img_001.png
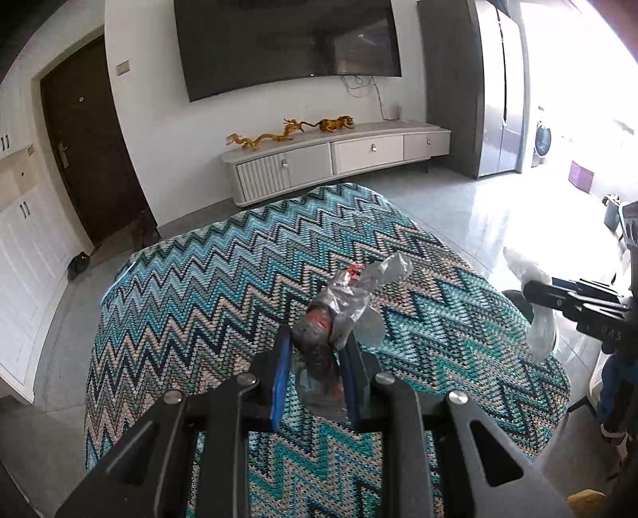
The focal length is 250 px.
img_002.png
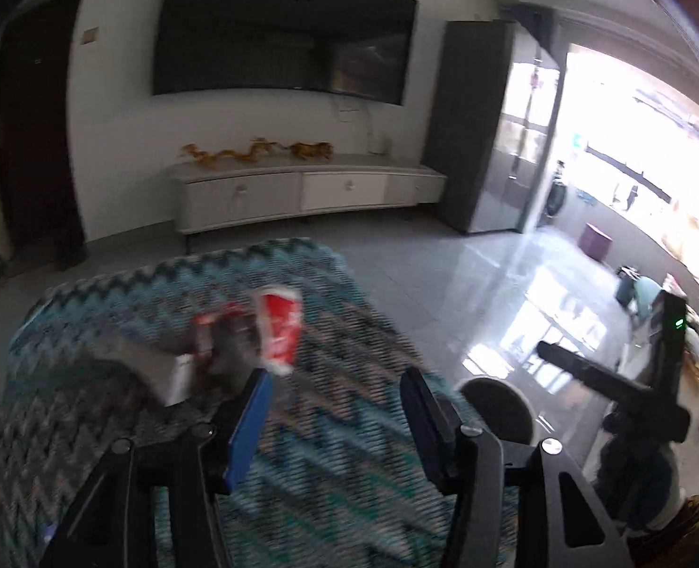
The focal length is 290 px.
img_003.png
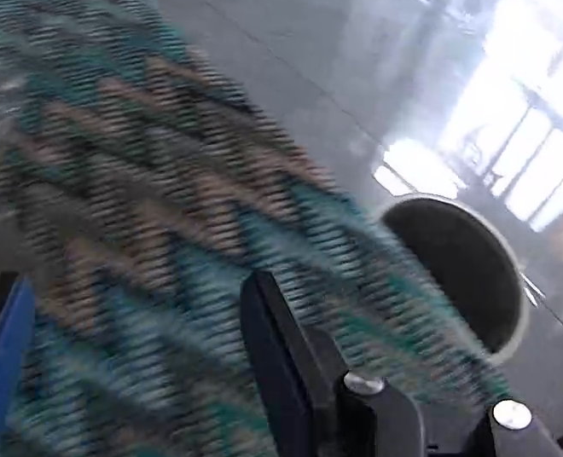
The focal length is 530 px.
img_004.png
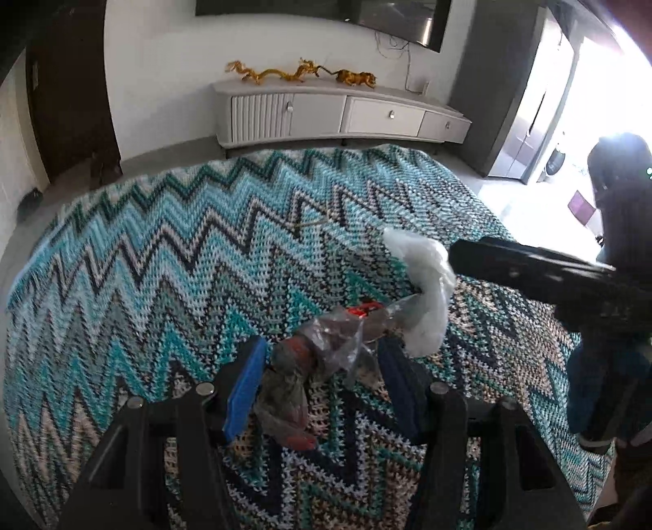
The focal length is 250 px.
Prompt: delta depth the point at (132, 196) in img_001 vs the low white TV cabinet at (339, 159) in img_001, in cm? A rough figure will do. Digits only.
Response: 22

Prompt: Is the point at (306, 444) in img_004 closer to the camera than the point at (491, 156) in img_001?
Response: Yes.

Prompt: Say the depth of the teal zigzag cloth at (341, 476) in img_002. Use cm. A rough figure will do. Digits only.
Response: 22

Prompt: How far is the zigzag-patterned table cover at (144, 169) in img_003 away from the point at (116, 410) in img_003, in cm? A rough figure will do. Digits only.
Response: 15

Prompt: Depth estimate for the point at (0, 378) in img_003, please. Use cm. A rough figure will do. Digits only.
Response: 8

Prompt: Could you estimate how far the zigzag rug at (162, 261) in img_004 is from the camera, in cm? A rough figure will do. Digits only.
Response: 16

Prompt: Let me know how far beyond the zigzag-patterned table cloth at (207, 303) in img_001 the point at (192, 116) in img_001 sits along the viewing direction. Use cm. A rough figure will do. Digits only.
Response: 81

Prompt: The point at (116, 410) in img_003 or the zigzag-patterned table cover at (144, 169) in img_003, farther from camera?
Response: zigzag-patterned table cover at (144, 169) in img_003

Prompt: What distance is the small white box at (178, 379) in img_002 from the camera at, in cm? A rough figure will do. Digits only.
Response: 23

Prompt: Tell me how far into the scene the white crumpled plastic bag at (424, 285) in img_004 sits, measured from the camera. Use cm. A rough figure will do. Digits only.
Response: 16

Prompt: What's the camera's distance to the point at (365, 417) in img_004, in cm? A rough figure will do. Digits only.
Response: 12

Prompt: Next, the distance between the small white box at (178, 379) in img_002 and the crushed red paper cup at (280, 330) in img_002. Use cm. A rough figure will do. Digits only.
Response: 13

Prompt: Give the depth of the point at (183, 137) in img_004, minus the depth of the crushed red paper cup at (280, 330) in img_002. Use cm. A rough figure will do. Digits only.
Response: 75

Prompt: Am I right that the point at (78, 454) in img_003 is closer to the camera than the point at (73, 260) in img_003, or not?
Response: Yes.

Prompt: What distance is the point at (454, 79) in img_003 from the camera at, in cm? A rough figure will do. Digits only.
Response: 139

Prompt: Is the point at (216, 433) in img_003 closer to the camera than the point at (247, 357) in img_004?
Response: No.

